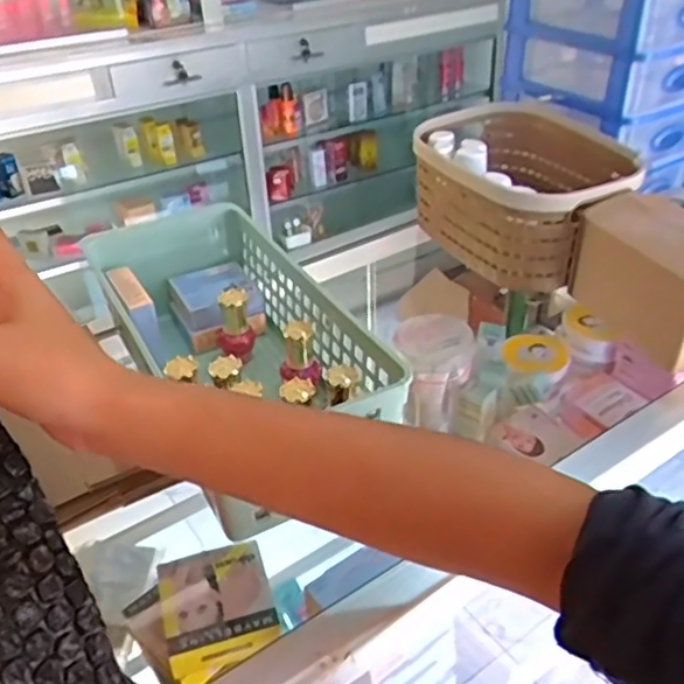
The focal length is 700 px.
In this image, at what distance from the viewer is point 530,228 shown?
602 mm

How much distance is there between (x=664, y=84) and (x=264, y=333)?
43.8cm

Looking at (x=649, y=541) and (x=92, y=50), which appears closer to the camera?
(x=649, y=541)

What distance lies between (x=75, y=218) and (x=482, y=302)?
1213 millimetres

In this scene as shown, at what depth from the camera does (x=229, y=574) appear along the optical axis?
0.57m

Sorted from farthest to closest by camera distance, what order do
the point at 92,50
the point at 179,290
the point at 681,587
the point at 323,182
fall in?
1. the point at 323,182
2. the point at 92,50
3. the point at 179,290
4. the point at 681,587

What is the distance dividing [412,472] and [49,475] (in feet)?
0.77

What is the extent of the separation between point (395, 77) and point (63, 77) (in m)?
1.01

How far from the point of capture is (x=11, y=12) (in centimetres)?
168.3

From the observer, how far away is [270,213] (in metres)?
2.04

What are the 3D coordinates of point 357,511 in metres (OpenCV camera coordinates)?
(0.007, 0.079, 0.327)

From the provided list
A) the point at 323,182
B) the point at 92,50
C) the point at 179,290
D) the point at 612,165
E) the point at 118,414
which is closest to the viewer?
the point at 118,414

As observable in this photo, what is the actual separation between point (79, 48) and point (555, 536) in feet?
5.60

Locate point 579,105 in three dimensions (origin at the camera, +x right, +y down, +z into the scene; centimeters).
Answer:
(23.5, -23.4, 69.5)

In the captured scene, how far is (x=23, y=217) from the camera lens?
1.76 metres

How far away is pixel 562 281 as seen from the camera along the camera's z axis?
24.77 inches

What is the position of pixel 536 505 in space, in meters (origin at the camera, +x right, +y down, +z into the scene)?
(0.088, 0.074, 0.318)

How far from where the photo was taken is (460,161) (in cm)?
66.8

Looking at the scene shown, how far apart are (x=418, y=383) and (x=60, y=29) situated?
145.3 centimetres

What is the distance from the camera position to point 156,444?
31.1 cm

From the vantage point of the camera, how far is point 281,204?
6.895ft

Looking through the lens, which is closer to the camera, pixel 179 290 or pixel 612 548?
pixel 612 548

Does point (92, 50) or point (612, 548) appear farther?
point (92, 50)
